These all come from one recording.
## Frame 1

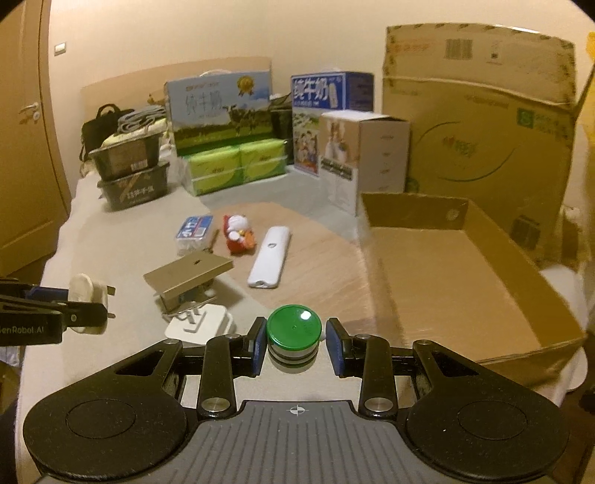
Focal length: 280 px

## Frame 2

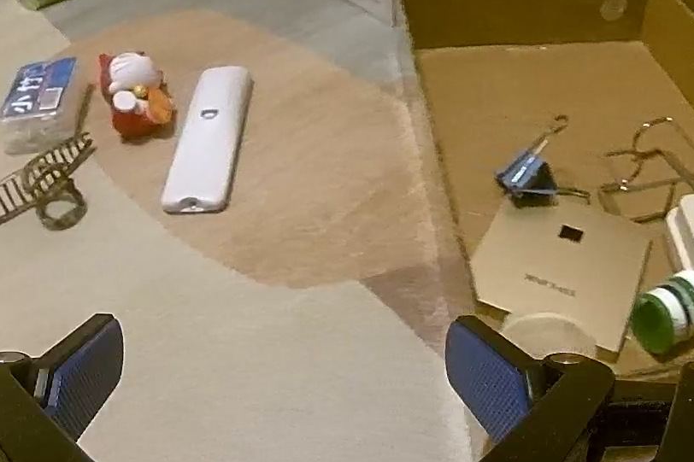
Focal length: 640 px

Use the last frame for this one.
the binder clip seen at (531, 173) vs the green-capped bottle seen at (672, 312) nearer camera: green-capped bottle
